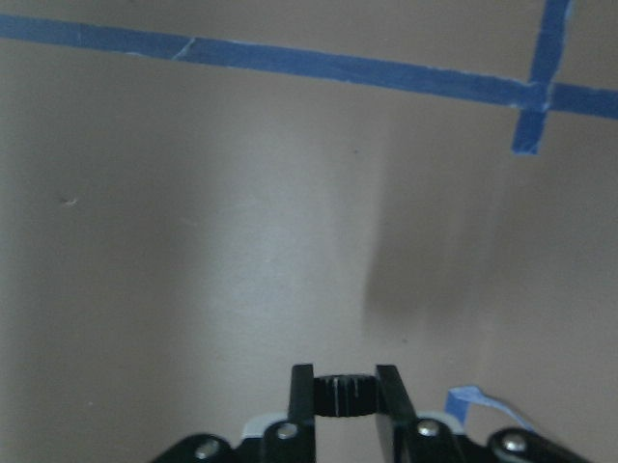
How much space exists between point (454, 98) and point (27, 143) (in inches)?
7.41

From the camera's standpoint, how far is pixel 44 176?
207 millimetres

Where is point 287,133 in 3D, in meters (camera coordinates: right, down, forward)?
(-0.010, -0.040, 0.185)

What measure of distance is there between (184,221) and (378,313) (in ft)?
0.311

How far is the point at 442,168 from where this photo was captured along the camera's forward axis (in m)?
0.178

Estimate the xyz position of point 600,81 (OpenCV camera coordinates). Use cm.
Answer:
(10.5, -5.5, 16.3)

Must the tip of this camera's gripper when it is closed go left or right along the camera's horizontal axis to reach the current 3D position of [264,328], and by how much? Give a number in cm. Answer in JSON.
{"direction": "left", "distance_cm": 3.3}

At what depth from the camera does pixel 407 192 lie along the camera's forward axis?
182 mm

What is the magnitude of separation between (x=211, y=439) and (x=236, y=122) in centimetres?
12.5

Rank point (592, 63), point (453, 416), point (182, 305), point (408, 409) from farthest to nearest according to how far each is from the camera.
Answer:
point (182, 305) > point (453, 416) > point (592, 63) > point (408, 409)

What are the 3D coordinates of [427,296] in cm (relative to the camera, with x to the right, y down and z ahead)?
(4.9, 2.8, 19.0)

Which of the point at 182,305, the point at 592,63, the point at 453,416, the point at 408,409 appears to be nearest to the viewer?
the point at 408,409

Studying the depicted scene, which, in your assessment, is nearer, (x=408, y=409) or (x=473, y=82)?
(x=408, y=409)

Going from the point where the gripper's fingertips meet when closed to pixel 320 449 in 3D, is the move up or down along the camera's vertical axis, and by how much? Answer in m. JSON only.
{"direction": "down", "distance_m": 0.047}

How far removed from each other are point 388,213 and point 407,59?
6.0 centimetres

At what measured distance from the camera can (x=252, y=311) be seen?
0.672 feet

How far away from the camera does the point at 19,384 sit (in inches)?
9.31

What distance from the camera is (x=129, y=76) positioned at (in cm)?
19.1

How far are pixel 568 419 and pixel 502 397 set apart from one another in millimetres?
29

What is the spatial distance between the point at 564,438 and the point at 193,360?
0.558ft

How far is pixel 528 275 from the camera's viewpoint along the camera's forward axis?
0.181 metres

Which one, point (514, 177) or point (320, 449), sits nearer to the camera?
point (514, 177)

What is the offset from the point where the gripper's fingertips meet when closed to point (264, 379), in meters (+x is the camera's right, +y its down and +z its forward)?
(-0.034, 0.012, 0.051)

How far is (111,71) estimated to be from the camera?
19.2cm

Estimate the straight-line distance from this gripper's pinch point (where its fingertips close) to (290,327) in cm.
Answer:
5.0

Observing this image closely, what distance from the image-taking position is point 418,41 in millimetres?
170

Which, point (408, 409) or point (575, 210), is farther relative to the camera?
point (575, 210)
